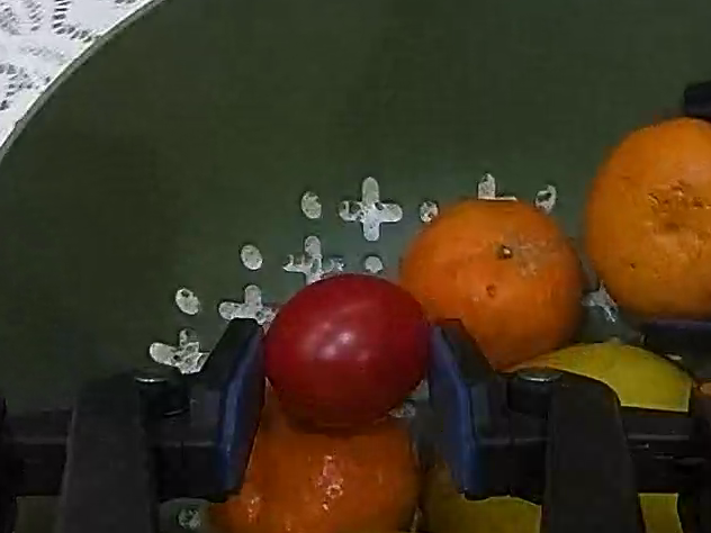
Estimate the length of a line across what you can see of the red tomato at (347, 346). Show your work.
Actual size ≈ 2.9 cm
Edges: (347, 274), (347, 428)
Size in the image = 428 − 274 = 154 px
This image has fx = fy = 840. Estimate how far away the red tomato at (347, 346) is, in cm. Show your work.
Depth = focal length × actual size ÷ size in the image = 840 × 2.9 ÷ 154 = 15.8 cm
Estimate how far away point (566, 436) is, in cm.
9.1
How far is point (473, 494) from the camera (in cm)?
10.5
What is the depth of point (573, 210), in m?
0.23
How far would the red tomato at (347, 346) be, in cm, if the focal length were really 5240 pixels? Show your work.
Depth = focal length × actual size ÷ size in the image = 5240 × 2.9 ÷ 154 = 98.7 cm
